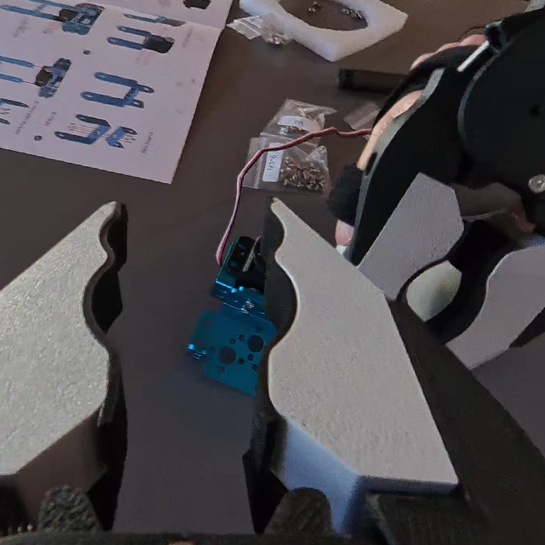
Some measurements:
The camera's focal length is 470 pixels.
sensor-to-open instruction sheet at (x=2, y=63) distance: 31.0 centimetres
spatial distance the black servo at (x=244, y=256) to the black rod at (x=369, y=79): 24.7 centimetres
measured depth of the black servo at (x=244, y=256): 21.1 centimetres
